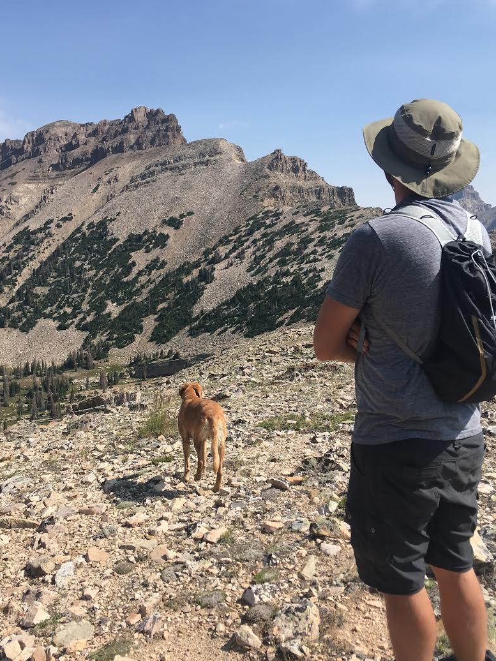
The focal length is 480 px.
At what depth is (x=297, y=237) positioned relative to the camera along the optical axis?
7155cm

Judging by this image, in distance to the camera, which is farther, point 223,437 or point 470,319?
point 223,437

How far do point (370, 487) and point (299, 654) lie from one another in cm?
166

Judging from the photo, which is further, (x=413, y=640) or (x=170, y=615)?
(x=170, y=615)

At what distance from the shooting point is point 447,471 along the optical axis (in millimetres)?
2203

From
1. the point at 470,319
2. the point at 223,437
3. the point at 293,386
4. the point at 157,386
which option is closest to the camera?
the point at 470,319

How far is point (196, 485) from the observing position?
6.38 metres

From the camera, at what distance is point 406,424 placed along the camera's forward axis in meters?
2.22

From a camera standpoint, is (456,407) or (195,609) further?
(195,609)

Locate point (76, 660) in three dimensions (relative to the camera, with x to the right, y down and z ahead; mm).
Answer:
(-1208, 2317, 3289)

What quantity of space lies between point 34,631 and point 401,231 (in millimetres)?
3932

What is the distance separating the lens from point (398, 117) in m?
2.42

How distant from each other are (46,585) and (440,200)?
452 cm

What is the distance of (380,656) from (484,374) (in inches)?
87.3

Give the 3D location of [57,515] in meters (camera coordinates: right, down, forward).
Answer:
(-2.30, 2.24, 5.66)

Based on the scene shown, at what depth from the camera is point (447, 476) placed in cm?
221

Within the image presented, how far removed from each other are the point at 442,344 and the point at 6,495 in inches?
273

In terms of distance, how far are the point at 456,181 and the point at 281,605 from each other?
323 cm

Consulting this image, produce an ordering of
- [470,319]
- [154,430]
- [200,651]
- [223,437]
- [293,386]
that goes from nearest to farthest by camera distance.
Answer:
1. [470,319]
2. [200,651]
3. [223,437]
4. [154,430]
5. [293,386]

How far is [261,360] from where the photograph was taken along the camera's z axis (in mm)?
16005

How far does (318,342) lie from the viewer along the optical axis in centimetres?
247

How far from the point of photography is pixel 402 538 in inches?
85.9

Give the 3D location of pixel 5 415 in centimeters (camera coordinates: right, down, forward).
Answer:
(-2373, 828, 4580)
